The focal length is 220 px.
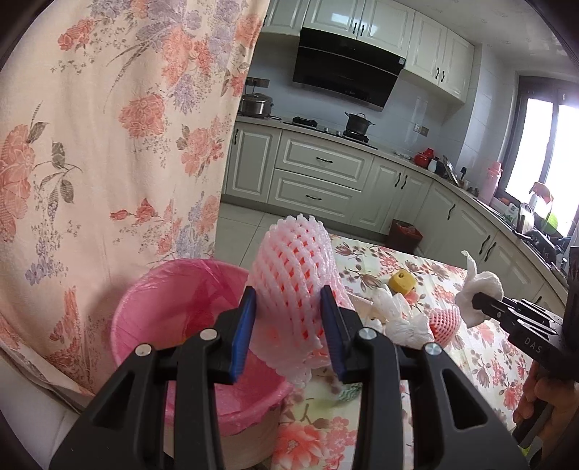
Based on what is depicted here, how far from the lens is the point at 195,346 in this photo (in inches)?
2.73

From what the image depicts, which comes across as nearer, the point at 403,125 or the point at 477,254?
the point at 477,254

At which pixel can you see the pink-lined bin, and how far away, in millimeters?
(174, 311), 331 millimeters

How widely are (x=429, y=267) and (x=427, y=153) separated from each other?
1.84m

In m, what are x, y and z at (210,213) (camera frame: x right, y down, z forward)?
(-0.230, -0.073, 0.636)

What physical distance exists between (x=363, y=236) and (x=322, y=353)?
1951 millimetres

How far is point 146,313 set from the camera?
0.27m

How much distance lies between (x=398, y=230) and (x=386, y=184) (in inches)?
15.35

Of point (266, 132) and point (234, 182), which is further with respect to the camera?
point (234, 182)

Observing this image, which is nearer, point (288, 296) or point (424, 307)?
point (288, 296)

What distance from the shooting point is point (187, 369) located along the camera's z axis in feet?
0.19

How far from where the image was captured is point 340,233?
195.9 centimetres

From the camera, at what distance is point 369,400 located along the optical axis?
4.7cm

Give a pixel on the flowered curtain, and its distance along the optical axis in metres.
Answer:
(109,144), 0.199 metres

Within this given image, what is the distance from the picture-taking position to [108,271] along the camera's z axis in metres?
0.25

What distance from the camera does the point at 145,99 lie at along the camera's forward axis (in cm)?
21.6

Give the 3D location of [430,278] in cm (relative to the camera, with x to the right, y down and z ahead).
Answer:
(41.4, 11.7, 54.6)

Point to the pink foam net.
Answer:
[290,289]

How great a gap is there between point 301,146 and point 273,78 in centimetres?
90.8

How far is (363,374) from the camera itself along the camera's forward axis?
6.3cm
